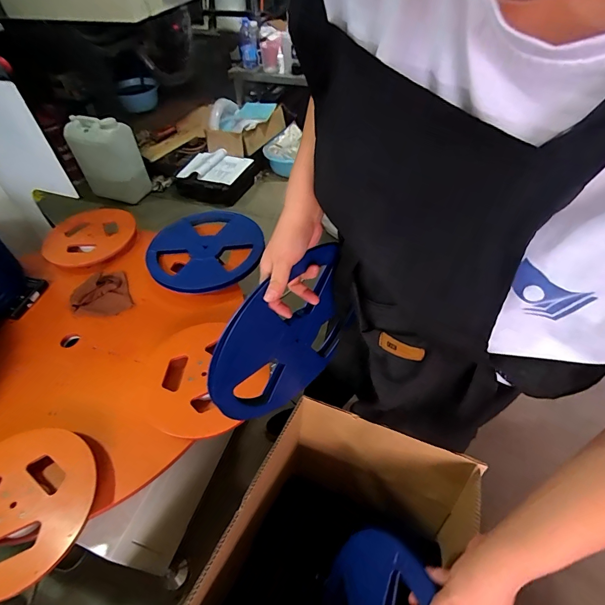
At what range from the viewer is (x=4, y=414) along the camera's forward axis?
2.314ft

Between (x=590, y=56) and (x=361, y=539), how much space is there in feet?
1.916

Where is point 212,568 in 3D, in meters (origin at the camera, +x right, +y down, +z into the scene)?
(-0.126, 0.371, 0.494)

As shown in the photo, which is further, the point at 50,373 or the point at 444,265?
the point at 50,373

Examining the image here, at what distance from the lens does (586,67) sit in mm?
163

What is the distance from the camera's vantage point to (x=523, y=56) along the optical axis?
0.568 ft

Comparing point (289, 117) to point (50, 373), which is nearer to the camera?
point (50, 373)

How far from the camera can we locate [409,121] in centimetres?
23.9

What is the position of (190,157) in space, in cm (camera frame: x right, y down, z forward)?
(-58.1, -74.7, 193.0)

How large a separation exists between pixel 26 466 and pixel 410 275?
29.16 inches

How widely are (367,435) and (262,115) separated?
1.801 m

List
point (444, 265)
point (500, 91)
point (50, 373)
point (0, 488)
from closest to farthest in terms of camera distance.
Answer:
point (500, 91)
point (444, 265)
point (0, 488)
point (50, 373)

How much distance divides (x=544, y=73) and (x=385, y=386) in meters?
0.401

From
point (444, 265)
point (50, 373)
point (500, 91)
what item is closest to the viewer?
point (500, 91)

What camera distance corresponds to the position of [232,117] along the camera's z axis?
1980 mm

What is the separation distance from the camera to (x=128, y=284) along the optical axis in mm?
961

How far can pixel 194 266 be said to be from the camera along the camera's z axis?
94.4cm

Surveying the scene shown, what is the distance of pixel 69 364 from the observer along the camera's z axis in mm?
809

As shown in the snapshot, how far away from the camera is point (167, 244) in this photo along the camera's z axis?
3.258ft

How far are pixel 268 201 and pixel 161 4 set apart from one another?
2.978 feet

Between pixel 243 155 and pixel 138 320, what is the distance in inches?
50.38

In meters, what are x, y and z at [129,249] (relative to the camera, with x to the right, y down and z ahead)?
(-0.501, -0.151, 1.057)

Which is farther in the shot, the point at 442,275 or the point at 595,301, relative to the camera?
the point at 442,275
